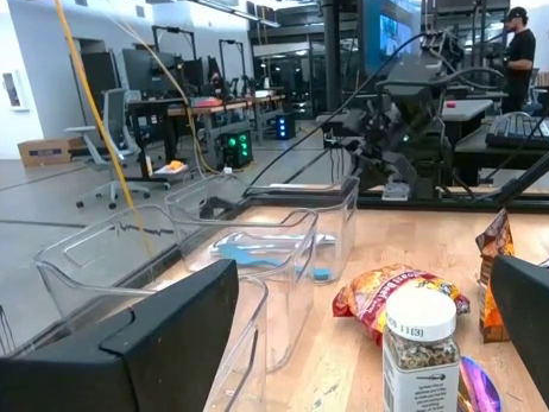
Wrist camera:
Does the white-lidded jar fail to be nearer the camera than the packet at pixel (361, 297)?
no
Suppose a cable pulls the packet at pixel (361, 297) and the white-lidded jar toward the lens at the same speed. Does the white-lidded jar arrive first?
yes
